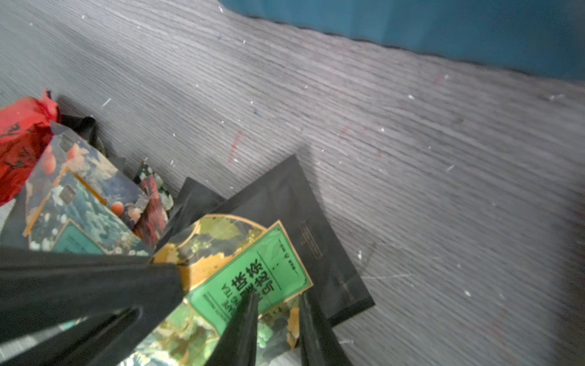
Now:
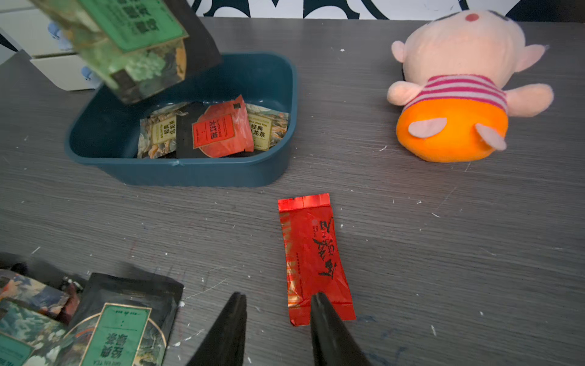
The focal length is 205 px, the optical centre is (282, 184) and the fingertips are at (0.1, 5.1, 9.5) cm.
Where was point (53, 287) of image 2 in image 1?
[127, 176]
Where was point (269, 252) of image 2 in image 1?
[534, 261]
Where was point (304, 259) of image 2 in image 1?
out of view
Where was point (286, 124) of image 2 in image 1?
out of view
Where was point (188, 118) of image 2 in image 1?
out of view
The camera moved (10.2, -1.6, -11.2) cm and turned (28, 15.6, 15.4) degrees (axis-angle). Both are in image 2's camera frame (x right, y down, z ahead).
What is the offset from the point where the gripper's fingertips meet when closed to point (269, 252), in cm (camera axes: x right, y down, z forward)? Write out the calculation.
Match in image 1: (534, 261)
Lens distortion: small
Corrected for the turn = (534, 261) rotated by (-28, -15.6, -15.4) degrees = (485, 294)
Shift in x = 485 - 269 = 216 px
Pixels from centre = 485 - 282 = 203 px
Depth = (focal length * move right - pixels from centre * move ahead) / shift = (205 * 10.2 - 203 * (-11.2)) / 216 = (2091 - (-2273.6)) / 216 = 4364.6 / 216 = 20.2 cm
Right of the camera: about -1.3 cm
Down from the camera: about 6.2 cm
From the fingertips = (right, down, depth) - fingertips = (-1.3, 6.2, 20.2) - (0.1, 5.1, 9.5) = (-1.4, 1.1, 10.7) cm
Between the fingers? no
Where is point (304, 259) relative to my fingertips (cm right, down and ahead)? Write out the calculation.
Match in image 1: out of view, so can't triangulate
Depth by eye: about 18.5 cm
Right of the camera: about 1.9 cm
Down from the camera: about 6.3 cm
From the fingertips = (right, down, depth) - fingertips = (1.9, 6.3, 18.5) - (0.1, 5.1, 9.5) = (1.8, 1.2, 9.0) cm
Between the fingers? no
